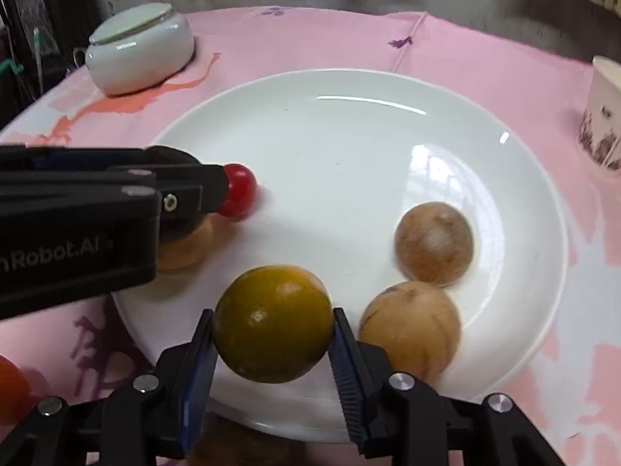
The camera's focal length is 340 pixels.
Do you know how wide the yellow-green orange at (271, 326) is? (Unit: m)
0.038 m
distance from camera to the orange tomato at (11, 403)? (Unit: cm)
12.2 cm
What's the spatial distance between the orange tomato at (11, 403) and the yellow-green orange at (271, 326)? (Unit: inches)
6.1 in
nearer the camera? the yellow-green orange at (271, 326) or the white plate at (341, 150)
the yellow-green orange
